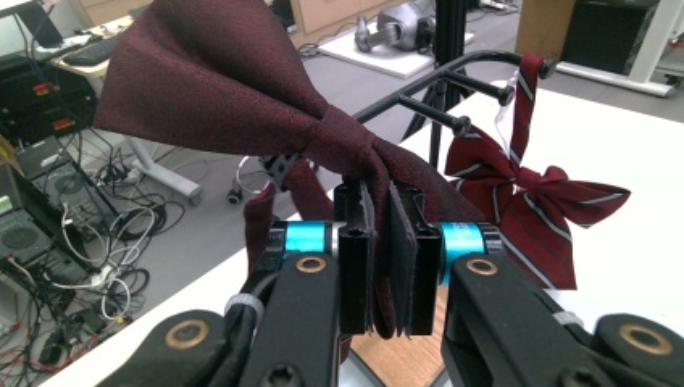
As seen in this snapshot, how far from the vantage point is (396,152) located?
95 millimetres

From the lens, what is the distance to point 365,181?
0.316 feet

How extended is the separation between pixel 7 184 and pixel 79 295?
1.448 feet

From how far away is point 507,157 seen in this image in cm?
27.4

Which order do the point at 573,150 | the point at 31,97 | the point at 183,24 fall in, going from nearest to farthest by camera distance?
the point at 183,24, the point at 573,150, the point at 31,97

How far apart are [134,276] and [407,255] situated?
4.687 ft

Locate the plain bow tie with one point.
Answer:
(242,104)

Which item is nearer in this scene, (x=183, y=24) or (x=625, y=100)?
(x=183, y=24)

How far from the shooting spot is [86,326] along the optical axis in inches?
43.53

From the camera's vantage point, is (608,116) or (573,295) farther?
(608,116)

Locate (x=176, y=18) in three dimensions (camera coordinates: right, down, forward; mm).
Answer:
(-37, -39, 78)

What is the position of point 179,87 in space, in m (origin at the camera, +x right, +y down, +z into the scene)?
(-0.035, -0.023, 0.076)

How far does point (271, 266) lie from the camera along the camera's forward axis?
0.078 meters

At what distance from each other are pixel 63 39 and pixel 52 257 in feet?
2.544

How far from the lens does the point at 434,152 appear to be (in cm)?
29.7

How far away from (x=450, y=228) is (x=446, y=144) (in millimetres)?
445

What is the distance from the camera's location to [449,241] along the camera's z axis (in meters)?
0.078

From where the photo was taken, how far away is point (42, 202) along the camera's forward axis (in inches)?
47.88
